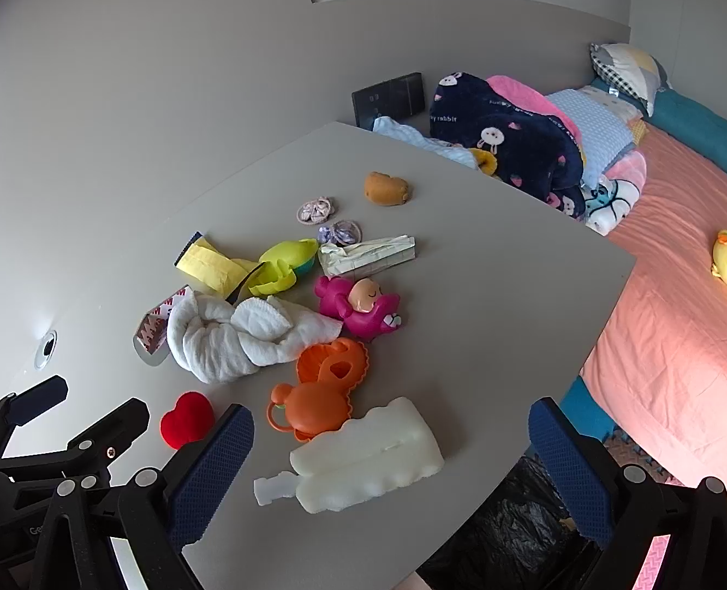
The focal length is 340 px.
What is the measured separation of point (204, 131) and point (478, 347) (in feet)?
1.437

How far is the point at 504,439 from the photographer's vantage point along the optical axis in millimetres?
187

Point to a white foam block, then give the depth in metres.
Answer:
(368, 456), 0.172 metres

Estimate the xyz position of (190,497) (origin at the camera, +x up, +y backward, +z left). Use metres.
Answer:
(-0.051, -0.066, 0.046)

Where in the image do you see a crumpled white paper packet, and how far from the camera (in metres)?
(368, 253), 0.257 metres

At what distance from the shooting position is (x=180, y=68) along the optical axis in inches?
12.38

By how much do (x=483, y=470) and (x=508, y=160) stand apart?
0.463m

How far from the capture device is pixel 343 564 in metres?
0.154

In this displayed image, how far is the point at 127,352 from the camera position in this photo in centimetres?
28.0

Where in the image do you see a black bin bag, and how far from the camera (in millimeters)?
(520, 550), 595 millimeters

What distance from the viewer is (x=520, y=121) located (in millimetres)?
462

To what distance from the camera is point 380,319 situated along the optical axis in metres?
0.225

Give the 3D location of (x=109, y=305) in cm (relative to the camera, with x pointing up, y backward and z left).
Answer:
(-0.8, -33.3, 32.1)

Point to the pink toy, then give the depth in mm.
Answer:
(361, 307), 228 mm

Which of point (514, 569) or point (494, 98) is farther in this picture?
point (514, 569)

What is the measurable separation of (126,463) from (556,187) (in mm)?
668

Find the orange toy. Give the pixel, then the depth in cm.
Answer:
(318, 392), 20.1 cm

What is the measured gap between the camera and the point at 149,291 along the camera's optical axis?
1.080ft

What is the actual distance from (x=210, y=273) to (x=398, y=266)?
170mm

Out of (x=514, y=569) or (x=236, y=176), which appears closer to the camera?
(x=236, y=176)

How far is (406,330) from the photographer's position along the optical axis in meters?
0.248
